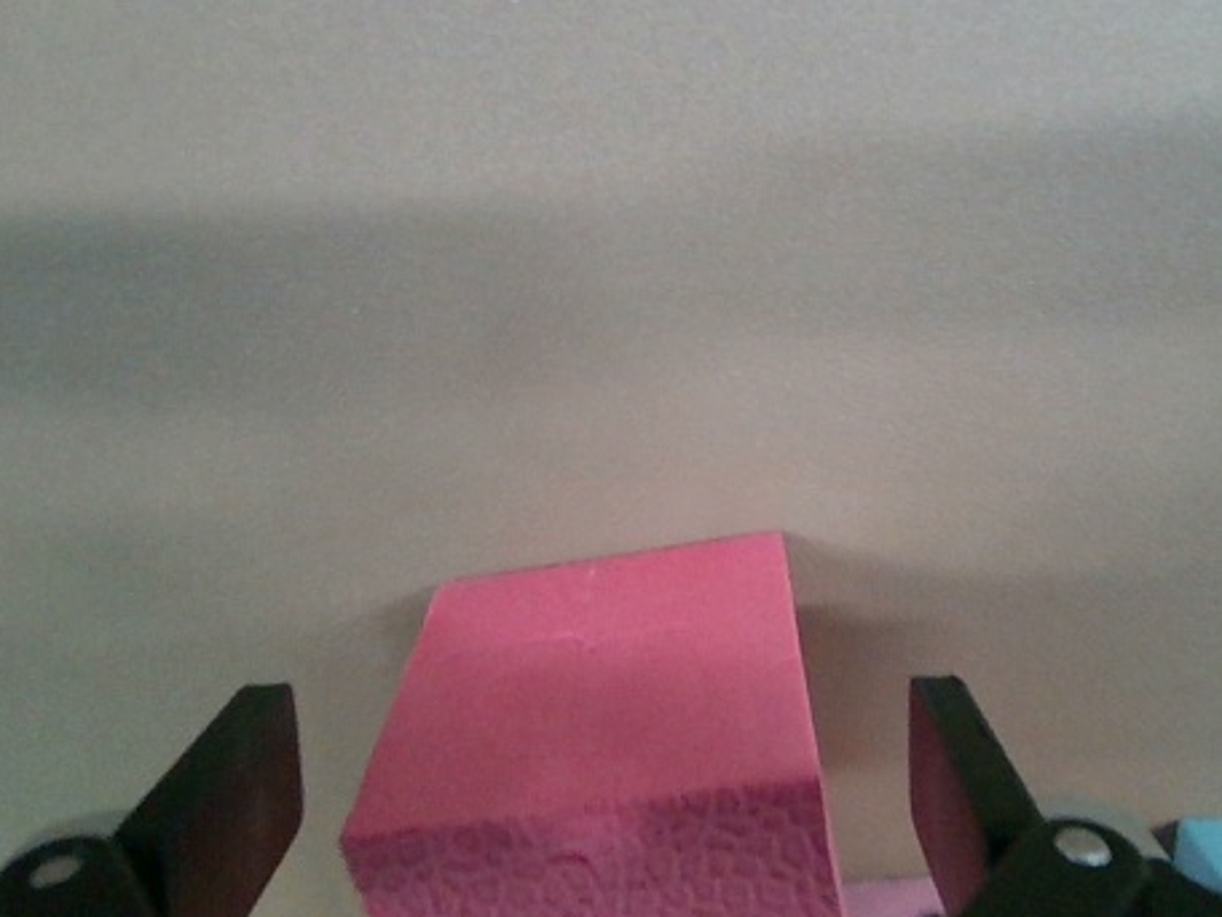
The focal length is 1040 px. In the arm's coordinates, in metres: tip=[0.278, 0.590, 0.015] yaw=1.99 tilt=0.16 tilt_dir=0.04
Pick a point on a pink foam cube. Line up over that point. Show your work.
Pink foam cube: pixel (596, 784)
Going straight down, the gripper lands at: (608, 695)
Error right in the image ≈ 0.003 m
Error up in the image ≈ 0.010 m, after correcting for the viewing angle (in raw pixels, the point is below the landing spot)
Image right, in the arm's axes = (cos(yaw), sin(yaw)) = (cos(1.99), sin(1.99)) = (-0.407, 0.913)
Image up, in the arm's axes = (-sin(yaw), cos(yaw)) = (-0.913, -0.407)
Move = error right × image right + error up × image up = 0.003 × (-0.407, 0.913) + 0.010 × (-0.913, -0.407) = (-0.010, -0.001) m
Goal = tip + move = (0.278, 0.590) + (-0.010, -0.001) = (0.268, 0.589) m
Length of the move = √((-0.010)² + (-0.001)²) = 0.010 m
Lined up already (within 0.02 m)? 0.010 < 0.02, so yes
